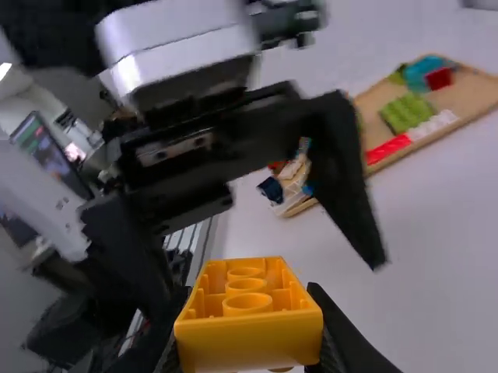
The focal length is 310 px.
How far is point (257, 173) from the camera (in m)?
0.73
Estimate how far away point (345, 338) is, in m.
0.06
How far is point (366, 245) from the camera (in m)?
0.15
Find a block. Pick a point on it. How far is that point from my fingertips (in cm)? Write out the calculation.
Where the fingertips would meet: at (252, 301), depth ≈ 9.5 cm
Block: at (247, 311), depth ≈ 7.2 cm
Ahead = object depth − fingertip depth = 7.2 − 9.5 = -2.3 cm
Right of the fingertips ≈ -0.1 cm
Down from the fingertips ≈ -0.6 cm
Straight-line distance = √(ahead² + right² + down²) = √((-2.3)² + (-0.1)² + (-0.6)²) = 2.4 cm
